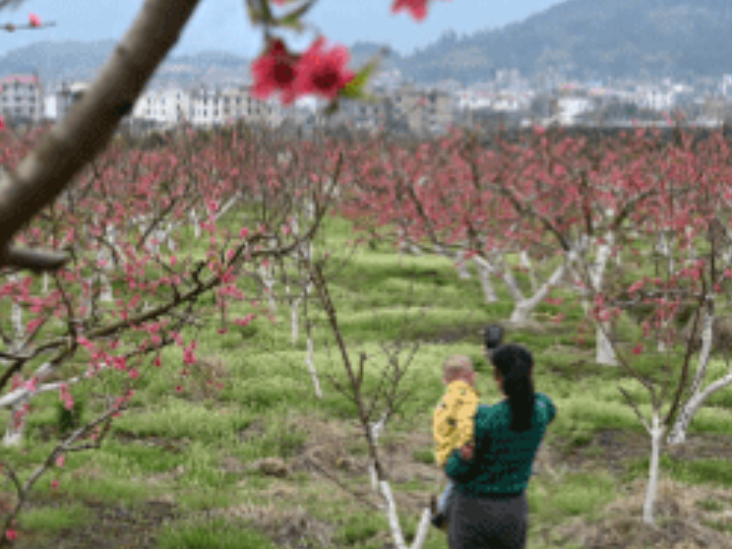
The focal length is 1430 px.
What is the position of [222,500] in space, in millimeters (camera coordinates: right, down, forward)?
(-1285, 2035, 12880)

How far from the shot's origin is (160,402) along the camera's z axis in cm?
1698

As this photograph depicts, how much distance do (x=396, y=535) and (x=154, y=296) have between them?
251 inches

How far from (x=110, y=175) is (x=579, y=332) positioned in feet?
33.0

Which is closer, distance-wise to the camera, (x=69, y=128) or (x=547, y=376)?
(x=69, y=128)

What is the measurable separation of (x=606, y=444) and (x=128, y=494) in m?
5.20

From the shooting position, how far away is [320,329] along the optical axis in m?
22.2

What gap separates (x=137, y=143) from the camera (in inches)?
1272

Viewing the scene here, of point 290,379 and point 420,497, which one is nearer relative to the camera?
point 420,497

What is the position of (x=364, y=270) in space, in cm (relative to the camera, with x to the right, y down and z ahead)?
(-2, -8, 2991)

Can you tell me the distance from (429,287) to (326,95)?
1006 inches

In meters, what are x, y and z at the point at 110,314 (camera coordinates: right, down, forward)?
(-2.39, 0.39, 13.72)

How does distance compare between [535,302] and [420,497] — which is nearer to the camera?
[420,497]

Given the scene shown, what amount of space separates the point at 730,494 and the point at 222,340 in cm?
991

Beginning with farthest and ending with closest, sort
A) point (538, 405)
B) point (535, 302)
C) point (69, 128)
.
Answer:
point (535, 302), point (538, 405), point (69, 128)

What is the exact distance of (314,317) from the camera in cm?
2366

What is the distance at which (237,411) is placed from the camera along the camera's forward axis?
16466 mm

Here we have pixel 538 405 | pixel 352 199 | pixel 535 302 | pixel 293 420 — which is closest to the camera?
pixel 538 405

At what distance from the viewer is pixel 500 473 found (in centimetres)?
798

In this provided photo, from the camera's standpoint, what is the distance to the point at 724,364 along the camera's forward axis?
711 inches

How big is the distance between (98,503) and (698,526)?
5.38 m

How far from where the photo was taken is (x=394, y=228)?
34521mm

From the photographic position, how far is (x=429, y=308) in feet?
79.8
